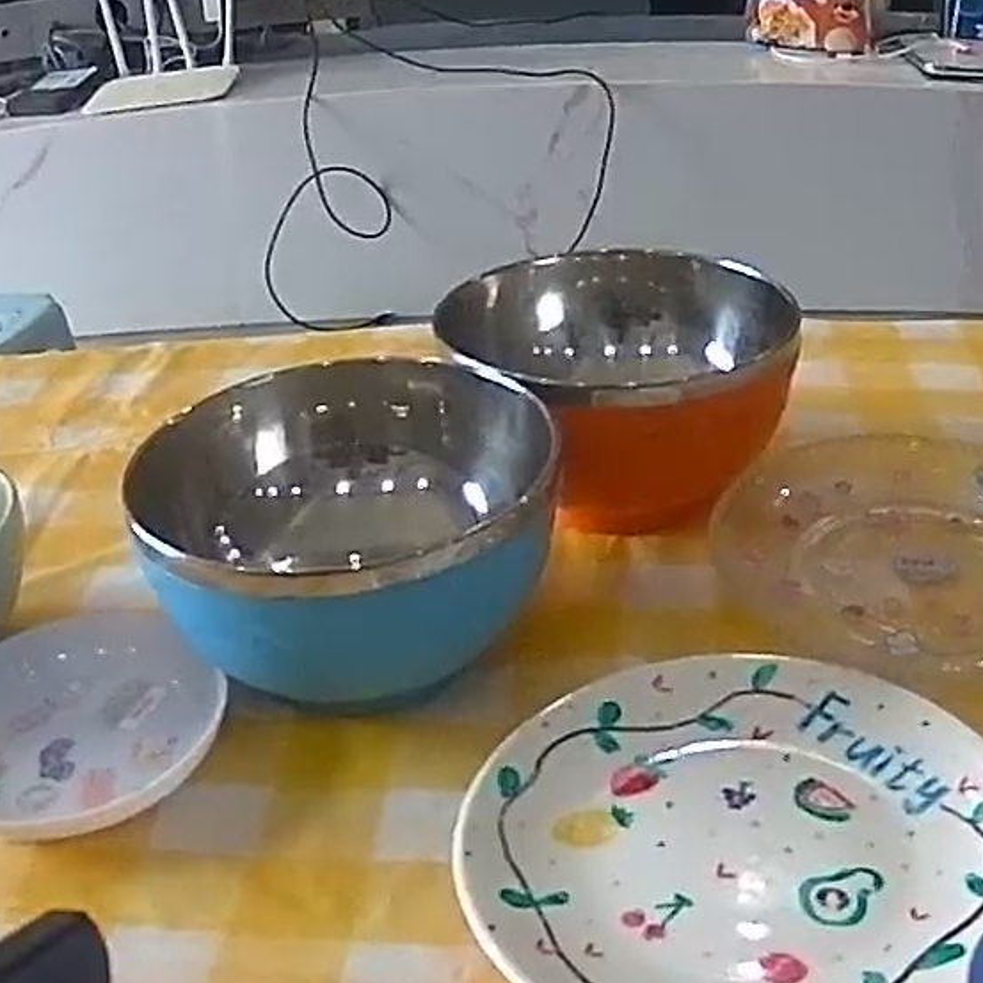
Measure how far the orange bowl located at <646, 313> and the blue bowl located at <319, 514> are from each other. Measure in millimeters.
About 157 mm, straight-line.
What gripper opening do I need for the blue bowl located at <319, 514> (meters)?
My estimate is 0.118 m.
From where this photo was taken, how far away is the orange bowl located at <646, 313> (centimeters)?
The depth is 48.5 cm.
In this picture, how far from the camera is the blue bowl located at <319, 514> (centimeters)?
Its depth is about 40.3 cm.
